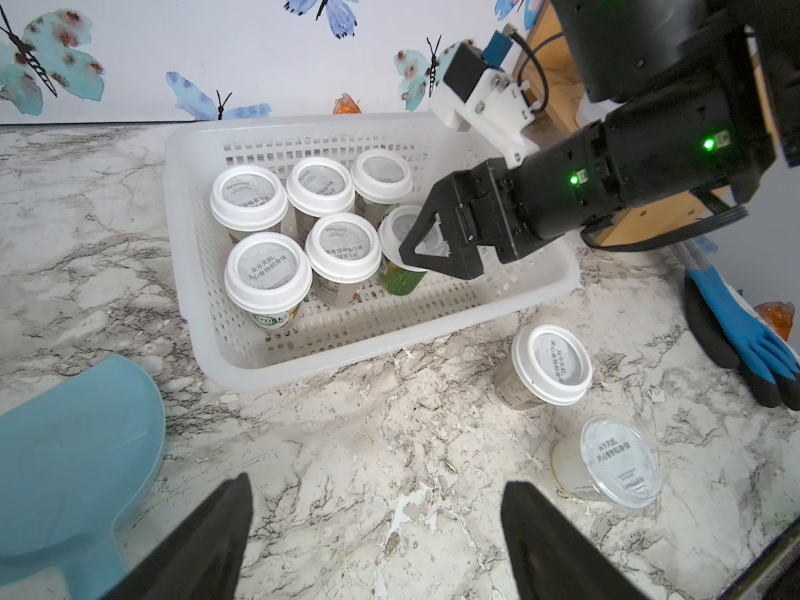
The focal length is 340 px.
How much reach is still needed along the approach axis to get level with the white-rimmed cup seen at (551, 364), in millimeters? around 196 mm
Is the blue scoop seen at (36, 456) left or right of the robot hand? left
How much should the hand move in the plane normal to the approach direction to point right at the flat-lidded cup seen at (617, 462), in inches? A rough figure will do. 8 in right, then 6 in down
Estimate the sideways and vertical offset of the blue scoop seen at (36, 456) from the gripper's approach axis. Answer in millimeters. 259 mm left, then 124 mm down
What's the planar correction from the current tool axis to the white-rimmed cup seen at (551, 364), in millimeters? 165 mm right, then 100 mm down
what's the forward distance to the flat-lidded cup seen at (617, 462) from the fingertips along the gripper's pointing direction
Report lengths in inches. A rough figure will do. around 5 in
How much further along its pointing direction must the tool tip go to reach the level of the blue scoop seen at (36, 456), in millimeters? around 118 mm
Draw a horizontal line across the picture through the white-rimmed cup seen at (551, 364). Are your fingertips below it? yes
